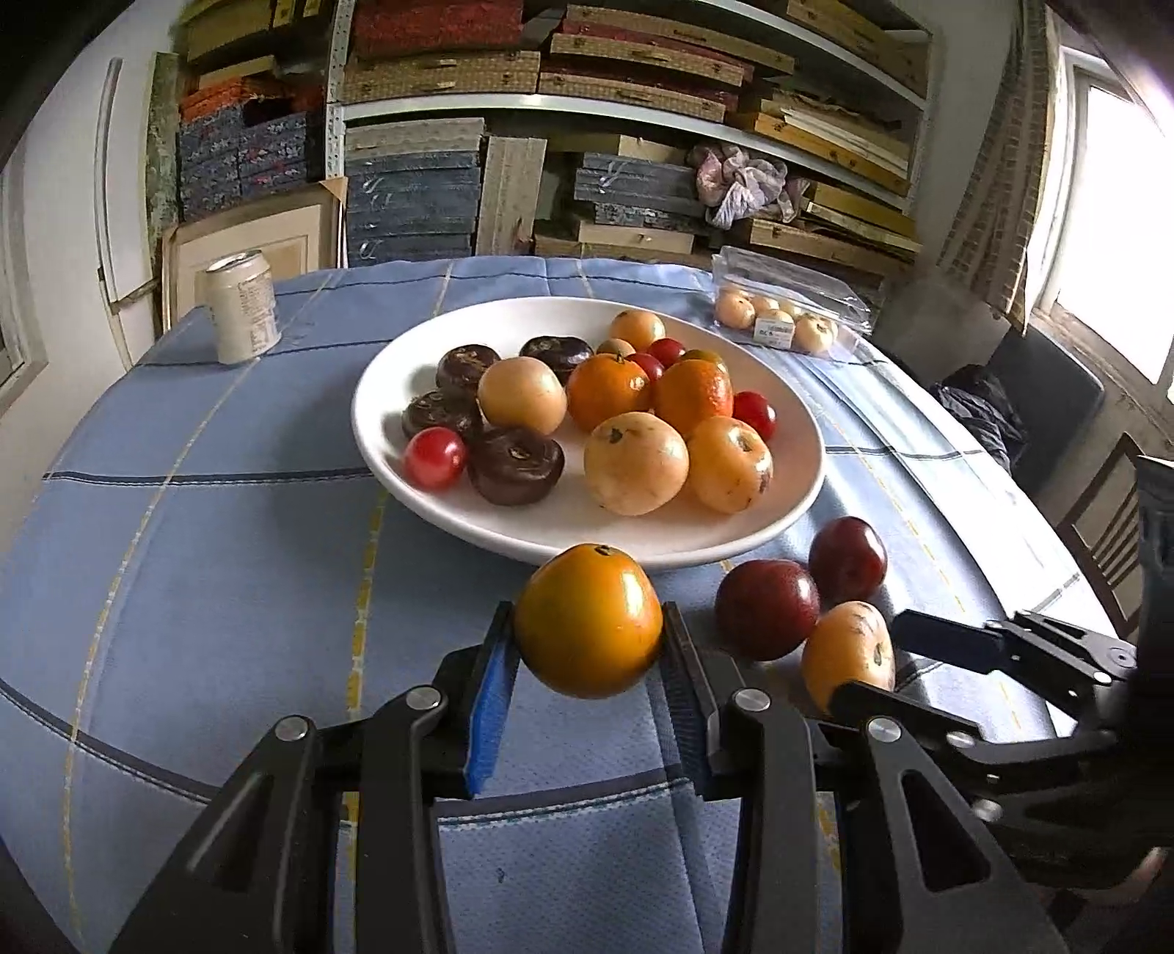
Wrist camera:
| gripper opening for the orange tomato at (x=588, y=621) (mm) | 36 |
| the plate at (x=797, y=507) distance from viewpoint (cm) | 17.8 |
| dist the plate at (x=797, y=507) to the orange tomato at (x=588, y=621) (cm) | 12.1 |
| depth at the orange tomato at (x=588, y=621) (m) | 0.099 |
